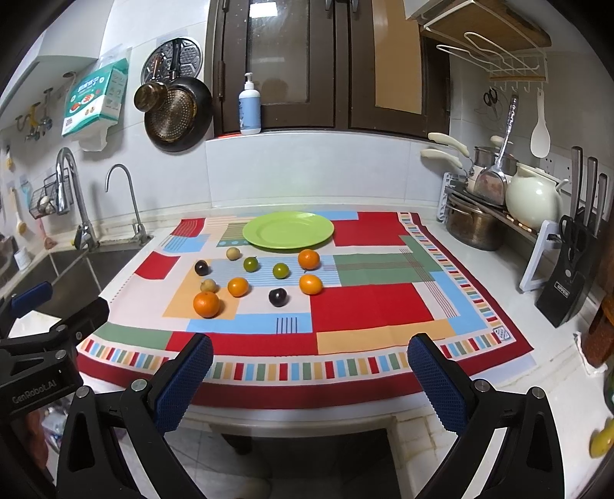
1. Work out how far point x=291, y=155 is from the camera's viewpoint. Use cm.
Point x=291, y=155 sits about 59.5 centimetres away.
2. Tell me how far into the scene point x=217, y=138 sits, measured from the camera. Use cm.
It's 56.4 centimetres away.
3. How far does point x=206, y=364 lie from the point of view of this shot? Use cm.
About 9.6 centimetres from the camera.
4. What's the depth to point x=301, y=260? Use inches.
Point x=301, y=260 sits about 16.8 inches away.
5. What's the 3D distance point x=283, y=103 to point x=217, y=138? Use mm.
Best guess: 219 millimetres.
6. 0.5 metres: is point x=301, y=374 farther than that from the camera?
no
